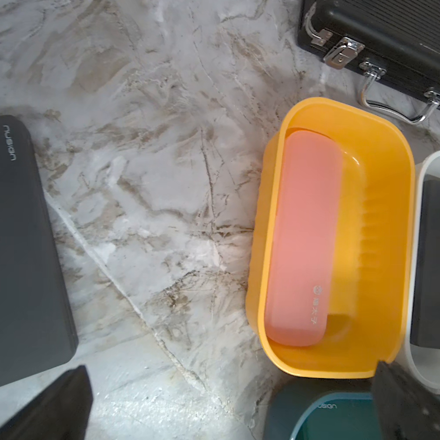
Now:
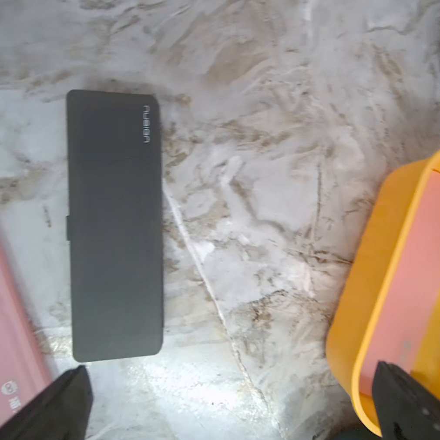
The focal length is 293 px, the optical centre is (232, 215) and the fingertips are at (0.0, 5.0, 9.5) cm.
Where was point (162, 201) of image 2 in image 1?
[49, 215]
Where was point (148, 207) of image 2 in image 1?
[32, 223]
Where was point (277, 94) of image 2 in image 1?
[147, 92]
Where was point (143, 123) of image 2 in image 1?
[6, 142]
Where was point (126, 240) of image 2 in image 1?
[15, 260]
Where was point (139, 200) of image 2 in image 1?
[21, 218]
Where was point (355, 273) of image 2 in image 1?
[256, 239]
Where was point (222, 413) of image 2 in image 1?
[159, 404]
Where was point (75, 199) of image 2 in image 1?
out of view
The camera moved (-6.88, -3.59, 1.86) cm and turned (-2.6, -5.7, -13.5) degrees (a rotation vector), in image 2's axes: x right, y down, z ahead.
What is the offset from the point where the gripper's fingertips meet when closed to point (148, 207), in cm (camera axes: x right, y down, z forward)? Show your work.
Match in image 1: (32, 223)
Lens distortion: small
Corrected for the turn = (32, 223) rotated by (2.6, 5.7, 13.5) degrees = (76, 169)
Parallax in x = 76 - 148 = -72 px
Pixels from centre = 76 - 232 = -156 px
Depth = (focal length * move right - pixels from centre * move ahead) / parallax = (293 * (-6.88) - (-156) * 1.86) / (-72) = (-2015.84 - (-290.16)) / (-72) = -1725.68 / (-72) = 24.0 cm
Right of the camera = (x - centre x) * depth / focal length = (148 - 232) * 24.0 / 293 = -6.9 cm
Down from the camera = (y - centre y) * depth / focal length = (207 - 215) * 24.0 / 293 = -0.7 cm
Offset = (right, down, depth) - fingertips = (-6.9, -0.7, 24.0) - (0.0, 5.0, 9.5) = (-6.9, -5.7, 14.5) cm
If I closed now, would that point be between the fingertips? no
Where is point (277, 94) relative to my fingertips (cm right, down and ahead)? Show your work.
Match in image 1: (147, 92)
Lens distortion: small
Corrected for the turn = (147, 92) rotated by (2.6, 5.7, 13.5) degrees = (208, 65)
Parallax in x = 208 - 277 = -69 px
Pixels from centre = 208 - 232 = -24 px
Depth = (focal length * move right - pixels from centre * move ahead) / parallax = (293 * (-6.88) - (-24) * 1.86) / (-69) = (-2015.84 - (-44.64)) / (-69) = -1971.2 / (-69) = 28.6 cm
Right of the camera: about 4.5 cm
Down from the camera: about -11.1 cm
Offset = (right, down, depth) - fingertips = (4.5, -11.1, 28.6) - (0.0, 5.0, 9.5) = (4.5, -16.1, 19.1) cm
If I closed now, would that point be between the fingertips? no
